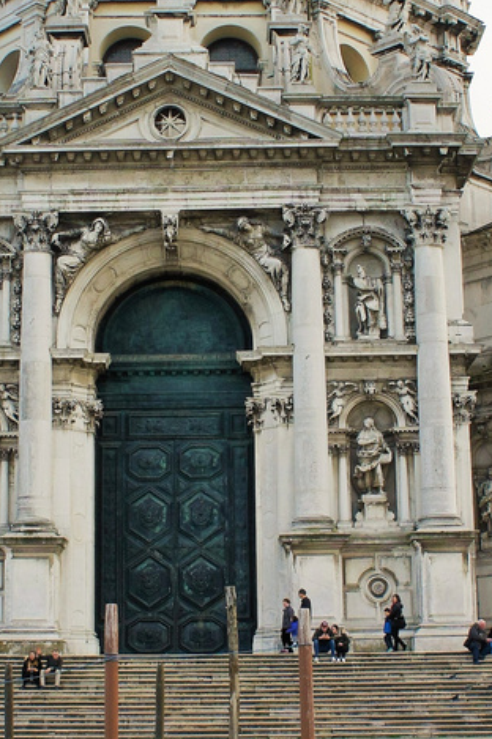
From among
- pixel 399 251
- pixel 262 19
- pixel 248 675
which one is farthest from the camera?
pixel 262 19

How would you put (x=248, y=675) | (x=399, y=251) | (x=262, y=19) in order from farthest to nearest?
(x=262, y=19)
(x=399, y=251)
(x=248, y=675)

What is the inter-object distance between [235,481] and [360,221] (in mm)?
5183

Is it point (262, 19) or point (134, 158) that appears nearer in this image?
point (134, 158)

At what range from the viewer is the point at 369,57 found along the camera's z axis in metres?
37.2

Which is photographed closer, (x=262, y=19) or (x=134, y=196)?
(x=134, y=196)

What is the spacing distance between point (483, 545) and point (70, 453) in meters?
10.6

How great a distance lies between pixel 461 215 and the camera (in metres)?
36.7

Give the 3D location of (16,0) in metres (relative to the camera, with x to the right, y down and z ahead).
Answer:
(-5.19, -8.34, 37.00)

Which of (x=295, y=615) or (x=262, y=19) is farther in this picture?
(x=262, y=19)

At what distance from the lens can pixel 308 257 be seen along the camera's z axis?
1151 inches

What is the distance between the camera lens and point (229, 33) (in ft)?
118

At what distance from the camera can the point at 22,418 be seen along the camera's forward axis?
28.7 meters

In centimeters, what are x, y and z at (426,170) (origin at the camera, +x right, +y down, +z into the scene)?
(327, -360, 3002)

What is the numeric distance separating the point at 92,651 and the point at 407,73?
1235 centimetres

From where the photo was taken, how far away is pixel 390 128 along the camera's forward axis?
30.3m

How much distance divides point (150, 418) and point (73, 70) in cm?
669

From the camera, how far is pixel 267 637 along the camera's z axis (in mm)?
27905

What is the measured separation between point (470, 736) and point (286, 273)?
9867 millimetres

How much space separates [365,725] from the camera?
75.2 feet

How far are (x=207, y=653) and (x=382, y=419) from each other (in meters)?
5.09

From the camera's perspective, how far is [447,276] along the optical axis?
30283mm

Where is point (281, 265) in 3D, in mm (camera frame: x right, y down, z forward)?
(630, -1853, 29518)
